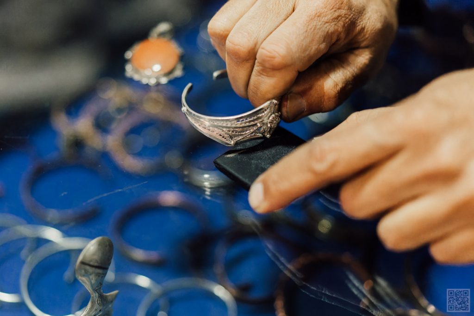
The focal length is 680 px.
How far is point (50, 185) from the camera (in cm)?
39.9
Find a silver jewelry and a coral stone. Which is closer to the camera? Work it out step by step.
Silver jewelry: pixel (235, 122), depth ≈ 35.2 cm
Coral stone: pixel (156, 56), depth ≈ 44.9 cm
Depths: 35.2 < 44.9
Closer to the camera: silver jewelry
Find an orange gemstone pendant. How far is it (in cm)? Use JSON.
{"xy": [155, 57], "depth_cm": 44.8}
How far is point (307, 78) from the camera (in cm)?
37.9
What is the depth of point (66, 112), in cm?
44.5
